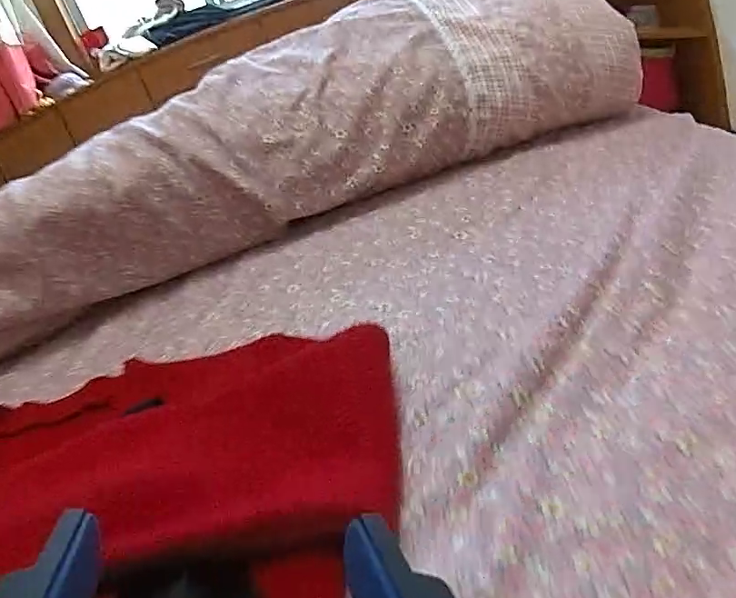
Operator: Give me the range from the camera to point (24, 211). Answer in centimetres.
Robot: Somewhere near 46.9 cm.
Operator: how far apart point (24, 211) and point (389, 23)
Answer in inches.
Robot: About 18.5 in.
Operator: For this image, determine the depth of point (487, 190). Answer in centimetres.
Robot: It's 50.9 cm away.
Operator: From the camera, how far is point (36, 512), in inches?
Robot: About 9.6 in.
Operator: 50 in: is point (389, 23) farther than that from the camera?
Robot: Nope.
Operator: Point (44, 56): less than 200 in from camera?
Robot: Yep.
